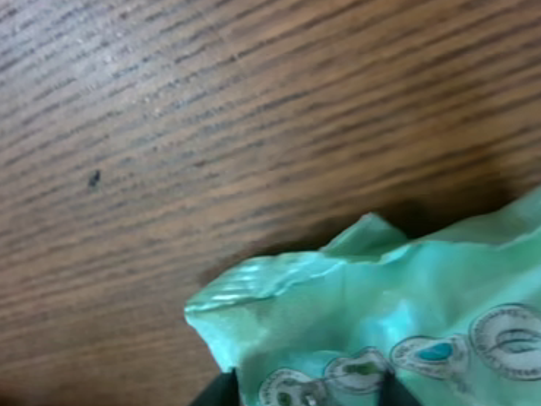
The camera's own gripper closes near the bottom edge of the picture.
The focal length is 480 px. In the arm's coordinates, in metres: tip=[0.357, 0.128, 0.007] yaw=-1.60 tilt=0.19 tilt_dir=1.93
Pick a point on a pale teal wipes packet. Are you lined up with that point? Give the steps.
Pale teal wipes packet: pixel (474, 305)
Spot straight below the gripper: (307, 395)
Gap right in the picture: about 0.029 m
Gap up in the picture: about 0.025 m
Picture right, in the arm's axes = (cos(yaw), sin(yaw)) = (cos(-1.60), sin(-1.60)) = (-0.029, -1.000)
Picture up, in the arm's axes = (-sin(yaw), cos(yaw)) = (1.000, -0.029)
Move = gap right * picture right + gap up * picture up = 0.029 * (-0.029, -1.000) + 0.025 * (1.000, -0.029) = (0.024, -0.030) m
Target = tip + move = (0.357, 0.128) + (0.024, -0.030) = (0.381, 0.098) m
Length of the move = sqrt(0.024^2 + (-0.030)^2) = 0.038 m
Lined up (within 0.02 m)? 0.038 >= 0.02, so no
